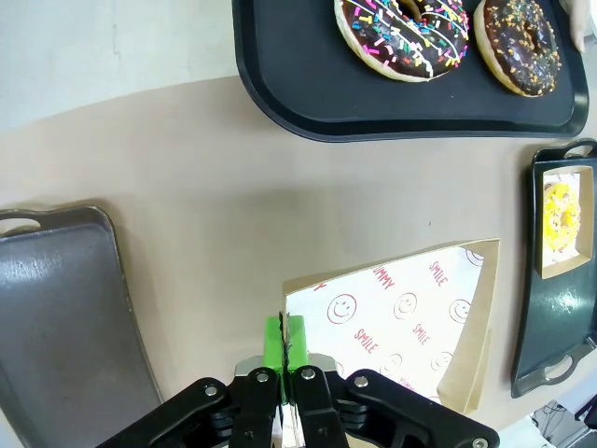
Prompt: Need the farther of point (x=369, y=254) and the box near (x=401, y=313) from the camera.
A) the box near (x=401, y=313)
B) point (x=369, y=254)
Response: B)

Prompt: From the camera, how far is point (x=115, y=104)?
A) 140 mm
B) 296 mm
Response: B)

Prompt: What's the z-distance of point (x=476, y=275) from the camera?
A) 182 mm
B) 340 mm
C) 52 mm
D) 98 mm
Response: A)

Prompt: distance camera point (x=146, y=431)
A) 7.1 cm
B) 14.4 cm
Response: A)

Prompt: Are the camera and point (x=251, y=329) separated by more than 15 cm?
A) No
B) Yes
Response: B)

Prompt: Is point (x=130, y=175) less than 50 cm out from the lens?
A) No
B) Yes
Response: B)

